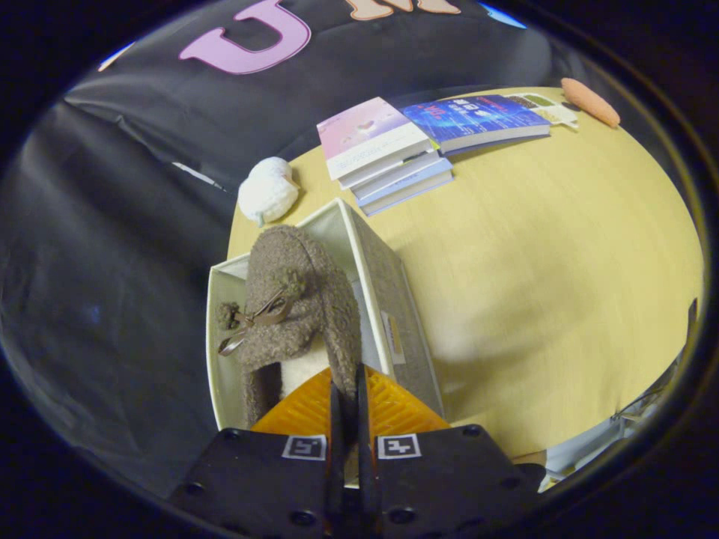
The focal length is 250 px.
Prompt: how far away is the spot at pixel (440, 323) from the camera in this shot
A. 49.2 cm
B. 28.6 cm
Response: B. 28.6 cm

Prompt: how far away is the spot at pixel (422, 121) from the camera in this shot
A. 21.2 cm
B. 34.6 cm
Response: B. 34.6 cm

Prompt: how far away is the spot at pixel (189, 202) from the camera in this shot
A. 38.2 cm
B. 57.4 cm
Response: B. 57.4 cm

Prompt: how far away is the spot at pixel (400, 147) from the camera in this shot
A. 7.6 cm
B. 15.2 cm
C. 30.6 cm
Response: C. 30.6 cm

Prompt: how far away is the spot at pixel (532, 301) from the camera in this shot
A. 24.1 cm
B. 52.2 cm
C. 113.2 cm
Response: A. 24.1 cm

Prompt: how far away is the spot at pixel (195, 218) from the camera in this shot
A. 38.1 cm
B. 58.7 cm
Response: B. 58.7 cm

